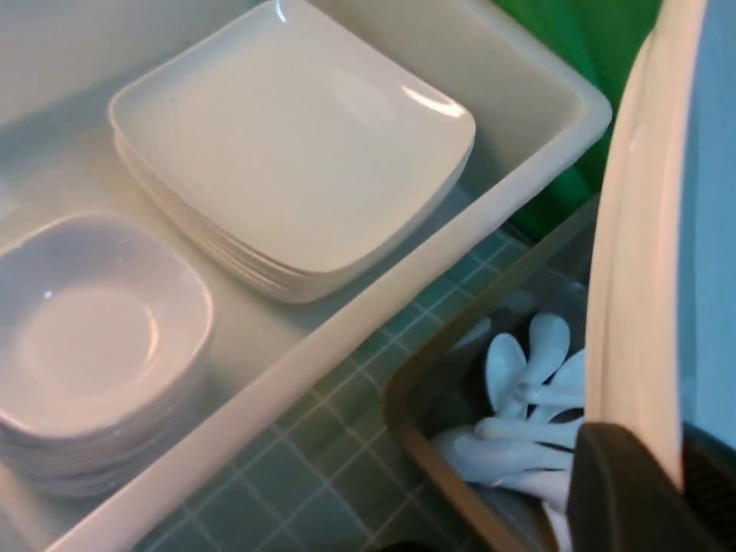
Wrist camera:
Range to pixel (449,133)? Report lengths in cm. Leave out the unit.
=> 59.6
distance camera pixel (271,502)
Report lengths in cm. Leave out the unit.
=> 47.1
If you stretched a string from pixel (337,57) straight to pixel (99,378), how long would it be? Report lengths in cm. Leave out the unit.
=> 38.0
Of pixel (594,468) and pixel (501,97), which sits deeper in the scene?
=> pixel (501,97)
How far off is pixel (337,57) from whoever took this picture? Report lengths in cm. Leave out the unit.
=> 63.8
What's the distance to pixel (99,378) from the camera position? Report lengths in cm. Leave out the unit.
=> 38.2
